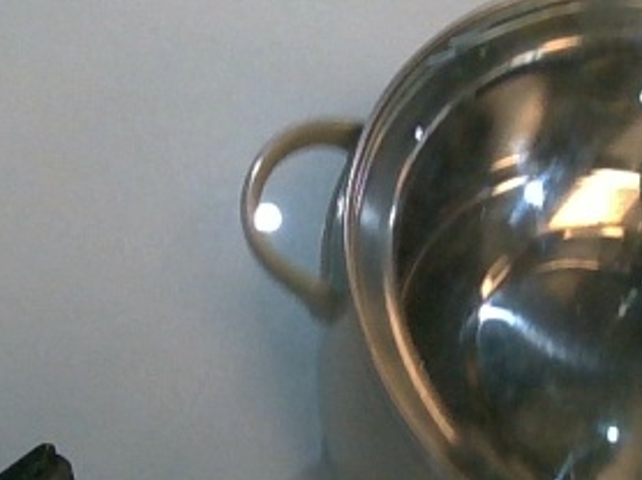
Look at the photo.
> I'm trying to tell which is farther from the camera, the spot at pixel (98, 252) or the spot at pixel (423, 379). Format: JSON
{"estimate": "spot at pixel (98, 252)"}
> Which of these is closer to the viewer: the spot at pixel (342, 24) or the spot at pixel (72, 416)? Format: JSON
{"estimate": "spot at pixel (72, 416)"}
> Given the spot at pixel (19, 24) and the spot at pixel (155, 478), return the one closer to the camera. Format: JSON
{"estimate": "spot at pixel (155, 478)"}
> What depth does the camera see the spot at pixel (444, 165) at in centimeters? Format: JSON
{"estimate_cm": 34.0}
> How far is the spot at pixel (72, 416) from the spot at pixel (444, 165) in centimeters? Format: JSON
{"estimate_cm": 19.7}
